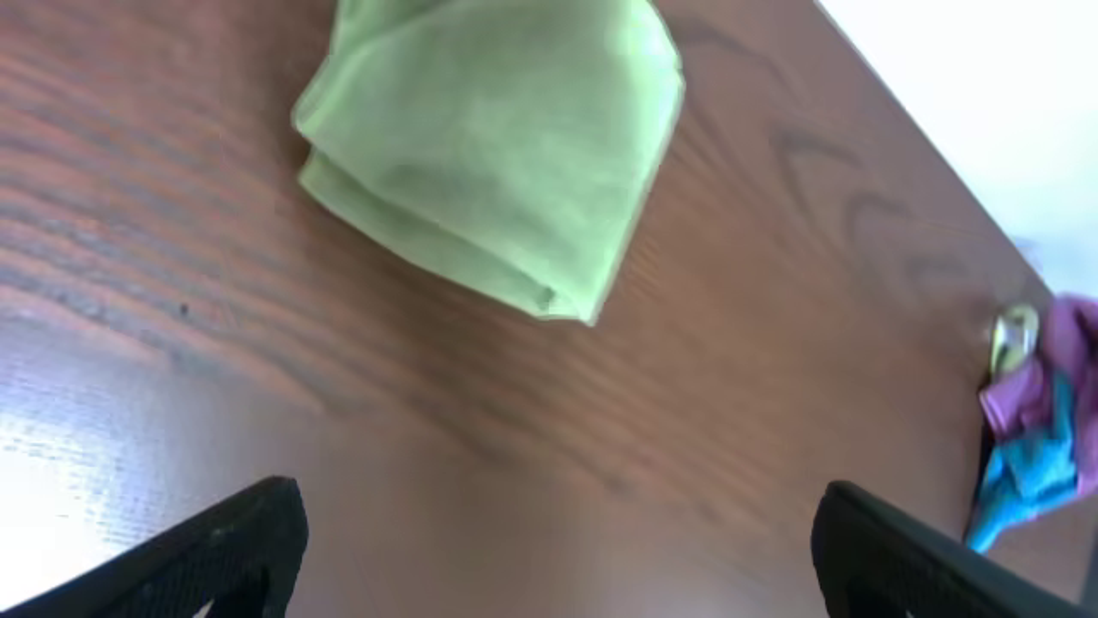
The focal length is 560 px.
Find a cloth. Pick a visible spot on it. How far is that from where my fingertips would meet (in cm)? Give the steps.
Where the fingertips would meet: at (548, 507), depth ~ 9.5 cm
Cloth: at (1038, 402), depth ~ 53.5 cm
Ahead = object depth - fingertip depth = 53.5 - 9.5 = 44.0 cm
Right of the fingertips ~ 47.2 cm
Down from the fingertips ~ 5.6 cm
Distance = sqrt(ahead**2 + right**2 + down**2) = sqrt(44.0**2 + 47.2**2 + 5.6**2) = 64.8 cm
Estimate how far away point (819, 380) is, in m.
0.418
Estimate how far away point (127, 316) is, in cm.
19.6
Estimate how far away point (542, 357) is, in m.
0.289
